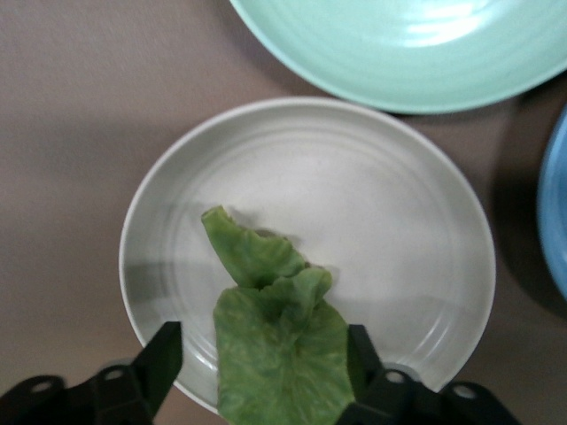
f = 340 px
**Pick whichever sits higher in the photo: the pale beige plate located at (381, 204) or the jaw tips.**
In the photo, the pale beige plate located at (381, 204) appears higher than the jaw tips.

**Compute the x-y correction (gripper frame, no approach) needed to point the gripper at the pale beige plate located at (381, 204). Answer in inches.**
The gripper should go 2.4 in to the right and 2.6 in up.

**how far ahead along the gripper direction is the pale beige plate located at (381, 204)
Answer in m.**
Approximately 0.023 m.

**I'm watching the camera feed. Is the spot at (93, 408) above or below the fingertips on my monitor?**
The spot at (93, 408) appears below the fingertips in the image.

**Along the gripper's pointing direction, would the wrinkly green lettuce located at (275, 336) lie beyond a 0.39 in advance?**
yes

